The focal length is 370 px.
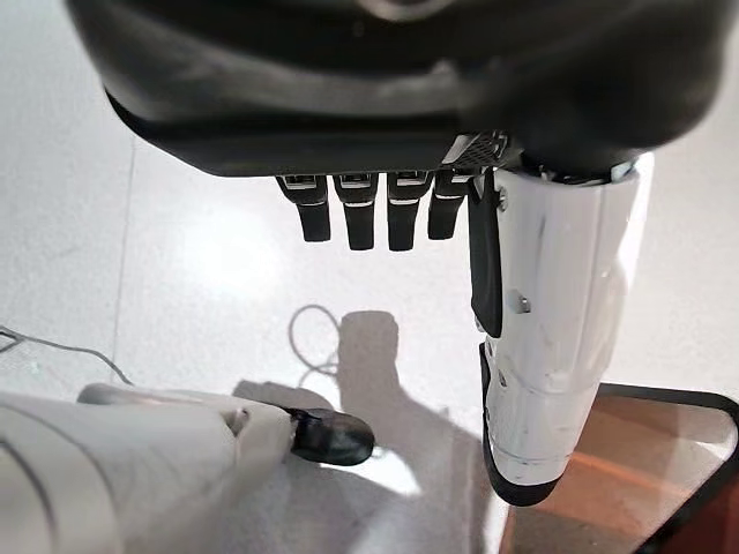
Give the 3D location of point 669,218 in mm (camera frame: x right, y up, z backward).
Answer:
(492, 93, -634)

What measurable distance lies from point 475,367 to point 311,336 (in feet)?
0.773

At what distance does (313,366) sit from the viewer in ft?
1.633

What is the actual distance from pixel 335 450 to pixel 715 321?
622 millimetres

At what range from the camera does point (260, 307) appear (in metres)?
0.510

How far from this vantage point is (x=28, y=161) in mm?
529

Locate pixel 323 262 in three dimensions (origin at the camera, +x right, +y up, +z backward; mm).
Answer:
(-84, 15, -544)

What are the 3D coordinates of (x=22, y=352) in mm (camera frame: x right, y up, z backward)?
(-442, -98, -455)

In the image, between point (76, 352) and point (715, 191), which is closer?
point (76, 352)

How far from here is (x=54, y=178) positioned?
0.526 m

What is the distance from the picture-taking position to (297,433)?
43.1 centimetres

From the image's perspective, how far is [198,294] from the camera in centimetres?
50.3

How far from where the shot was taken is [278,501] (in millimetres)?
445

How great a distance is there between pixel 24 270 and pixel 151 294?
16.5 cm

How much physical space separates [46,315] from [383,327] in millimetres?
434

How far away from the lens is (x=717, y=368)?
572 millimetres

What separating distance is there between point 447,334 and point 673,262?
407 millimetres

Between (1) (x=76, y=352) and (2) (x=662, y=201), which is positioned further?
(2) (x=662, y=201)

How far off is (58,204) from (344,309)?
16.73 inches

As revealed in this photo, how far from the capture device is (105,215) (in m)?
0.520
